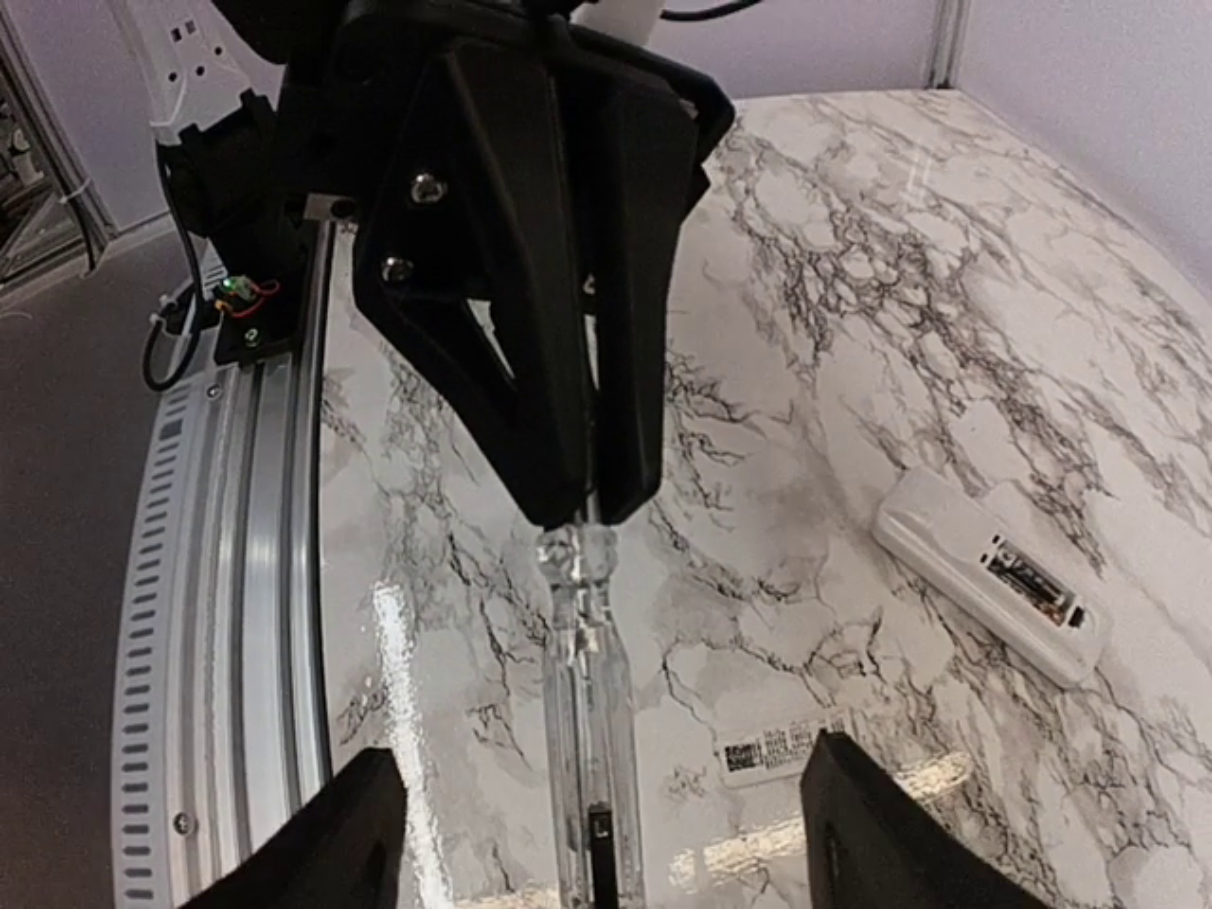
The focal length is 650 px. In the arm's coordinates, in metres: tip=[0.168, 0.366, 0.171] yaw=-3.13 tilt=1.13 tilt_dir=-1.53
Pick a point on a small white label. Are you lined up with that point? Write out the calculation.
Small white label: at (771, 752)
Where the gripper would land if lowered vertically: (605, 776)
Error right in the picture ~ 0.058 m
Error up in the picture ~ 0.032 m
Picture right, in the arm's axes = (cos(yaw), sin(yaw)) = (cos(-3.13), sin(-3.13)) = (-1.000, -0.012)
Picture up, in the arm's axes = (-sin(yaw), cos(yaw)) = (0.012, -1.000)
Move = error right * picture right + error up * picture up = 0.058 * (-1.000, -0.012) + 0.032 * (0.012, -1.000) = (-0.058, -0.033) m
Target = tip + move = (0.168, 0.366) + (-0.058, -0.033) = (0.110, 0.333) m
Distance to move = sqrt((-0.058)**2 + (-0.033)**2) = 0.067 m
Lined up (within 0.02 m)? 0.067 >= 0.02, so no
